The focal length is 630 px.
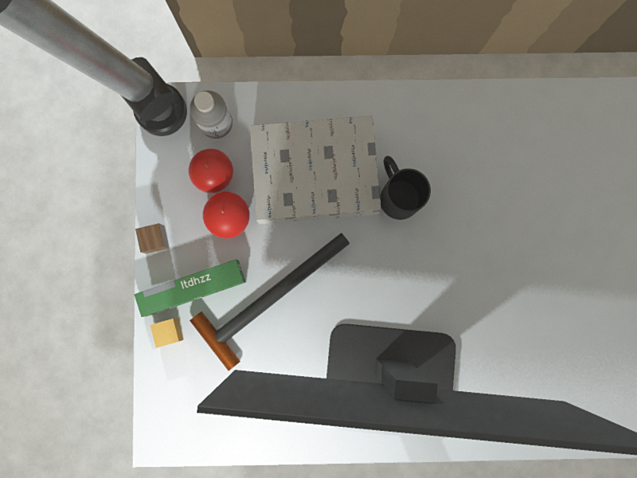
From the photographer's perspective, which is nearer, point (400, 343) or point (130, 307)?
point (400, 343)

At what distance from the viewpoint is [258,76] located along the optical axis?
177.6 centimetres

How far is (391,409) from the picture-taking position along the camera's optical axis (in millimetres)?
752

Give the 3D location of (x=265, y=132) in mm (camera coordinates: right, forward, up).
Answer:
(-90, 1081, 181)

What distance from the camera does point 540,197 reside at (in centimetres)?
113.4

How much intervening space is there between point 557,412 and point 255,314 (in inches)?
19.77

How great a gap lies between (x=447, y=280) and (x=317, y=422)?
0.53 meters

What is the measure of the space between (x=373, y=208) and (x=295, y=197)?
13.3 centimetres

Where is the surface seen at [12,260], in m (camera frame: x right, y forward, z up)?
(-0.835, 1.727, -0.060)

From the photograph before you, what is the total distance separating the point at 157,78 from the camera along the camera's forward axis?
3.273ft

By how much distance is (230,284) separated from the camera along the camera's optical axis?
107.7cm

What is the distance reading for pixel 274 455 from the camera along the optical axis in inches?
43.01

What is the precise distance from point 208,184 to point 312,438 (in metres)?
0.47

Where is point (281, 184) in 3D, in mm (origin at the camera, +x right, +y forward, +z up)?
(-63, 1074, 92)

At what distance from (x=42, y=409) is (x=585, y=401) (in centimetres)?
135.1

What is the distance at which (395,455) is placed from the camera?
1094 mm

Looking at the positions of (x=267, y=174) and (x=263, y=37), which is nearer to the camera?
(x=267, y=174)

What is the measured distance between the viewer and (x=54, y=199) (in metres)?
1.74

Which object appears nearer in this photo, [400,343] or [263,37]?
[400,343]

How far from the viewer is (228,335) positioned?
3.565ft

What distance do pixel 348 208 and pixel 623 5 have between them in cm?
93.2
